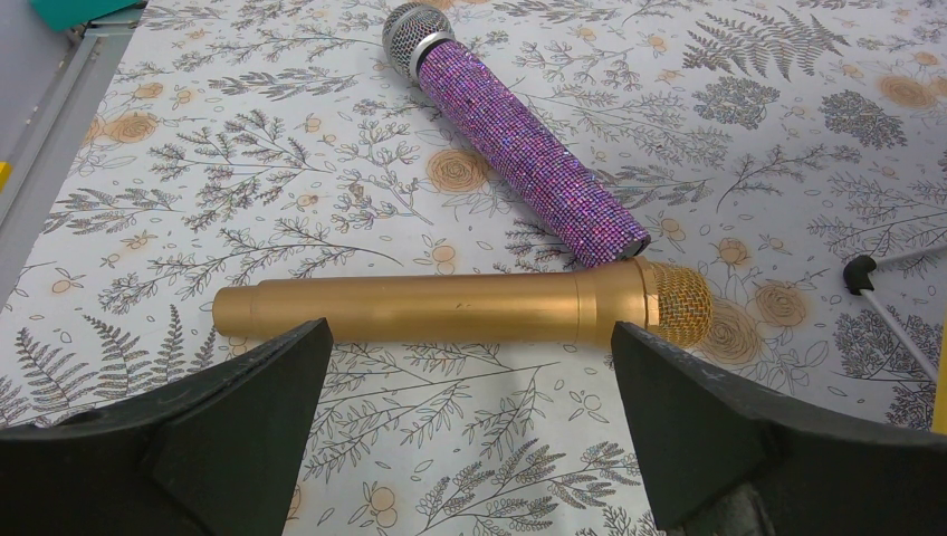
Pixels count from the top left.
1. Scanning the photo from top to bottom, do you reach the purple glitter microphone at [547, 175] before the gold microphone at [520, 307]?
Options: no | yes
yes
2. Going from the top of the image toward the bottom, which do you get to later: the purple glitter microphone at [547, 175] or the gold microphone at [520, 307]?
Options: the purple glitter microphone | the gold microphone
the gold microphone
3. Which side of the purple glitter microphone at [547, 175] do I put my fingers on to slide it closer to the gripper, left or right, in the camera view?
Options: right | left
right
